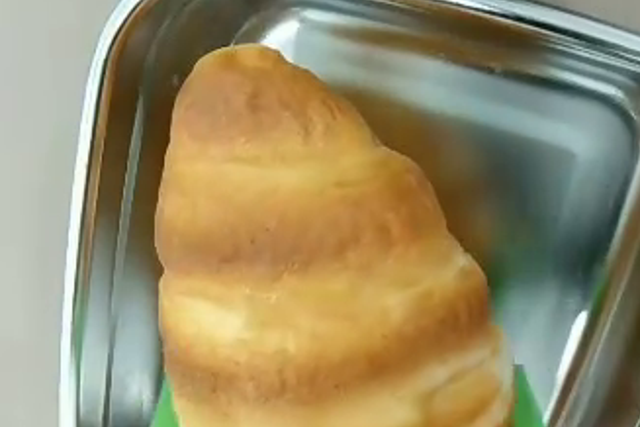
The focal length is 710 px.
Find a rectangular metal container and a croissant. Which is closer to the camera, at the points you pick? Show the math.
Rectangular metal container: at (603, 171), depth ≈ 16.2 cm
Croissant: at (333, 349), depth ≈ 9.8 cm
Compare the depths: 9.8 < 16.2
Closer to the camera: croissant
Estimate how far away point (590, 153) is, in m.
0.161
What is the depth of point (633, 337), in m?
0.169
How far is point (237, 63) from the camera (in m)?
0.105
